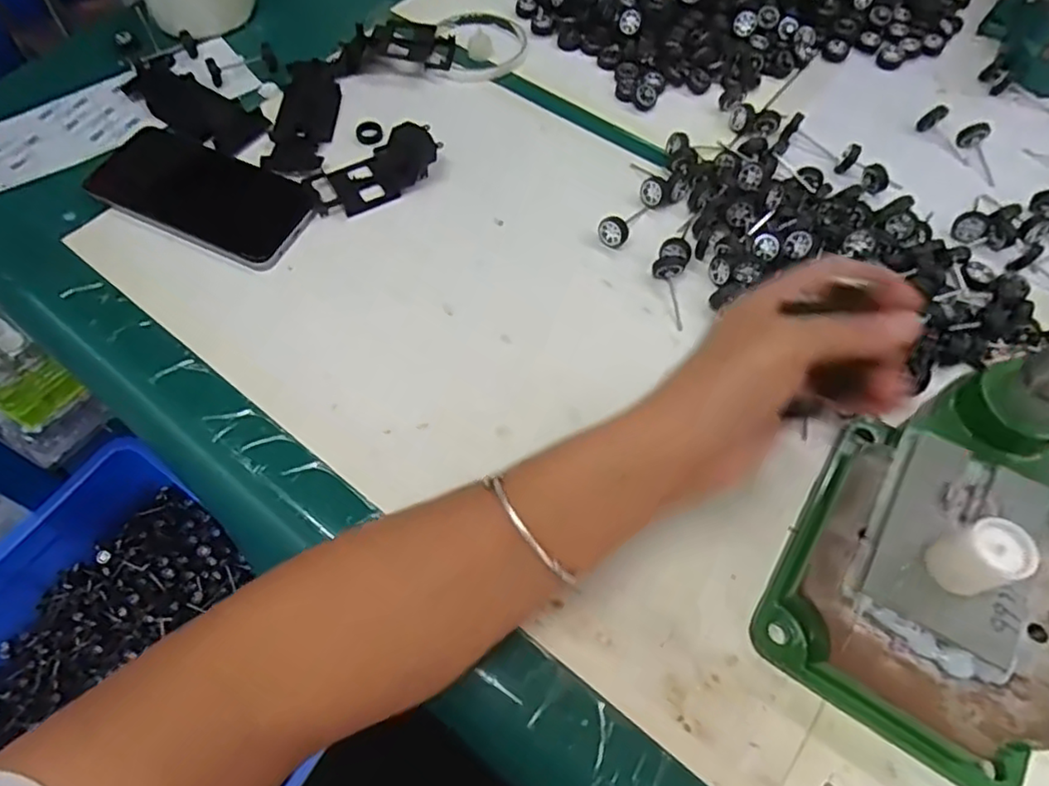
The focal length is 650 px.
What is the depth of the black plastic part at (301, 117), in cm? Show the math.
Opposite edges: (323, 61), (289, 175)
Actual size: about 9.1 cm
Size in the image = sqrt((323 - 289)^2 + (175 - 61)^2) = 119 px
Distance from the camera = focal length * actual size / size in the image = 650 * 9.1 / 119 = 49.7 cm
